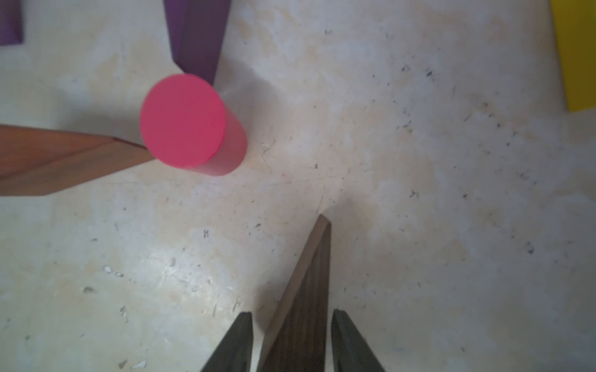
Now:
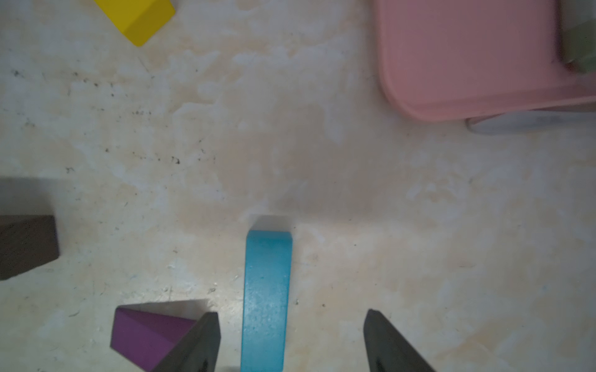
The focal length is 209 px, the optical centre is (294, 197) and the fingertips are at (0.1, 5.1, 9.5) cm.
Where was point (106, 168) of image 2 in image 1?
[453, 213]
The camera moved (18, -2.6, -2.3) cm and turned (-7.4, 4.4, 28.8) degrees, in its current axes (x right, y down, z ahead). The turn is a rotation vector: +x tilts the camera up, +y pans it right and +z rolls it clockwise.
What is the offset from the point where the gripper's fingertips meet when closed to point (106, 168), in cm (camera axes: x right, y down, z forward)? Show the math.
In image 1: (453, 213)
Lens distortion: small
Corrected for the turn = (453, 213) rotated by (7.4, -4.4, -28.8) degrees = (415, 115)
Parallax in x = 415 − 106 = 309 px
Pixels from centre = 415 − 294 = 121 px
Depth = (focal length × move right − pixels from centre × move ahead) / parallax = (209 × 18 − 121 × (-2.3)) / 309 = (3762 − (-278.3)) / 309 = 4040.3 / 309 = 13.1 cm
Right of the camera = (x − centre x) × depth / focal length = (106 − 294) × 13.1 / 209 = -11.8 cm
Down from the camera = (y − centre y) × depth / focal length = (168 − 197) × 13.1 / 209 = -1.8 cm
From the fingertips = (right, down, depth) − fingertips = (-11.8, -1.8, 13.1) − (0.1, 5.1, 9.5) = (-11.9, -6.9, 3.6) cm
Between the fingers? no
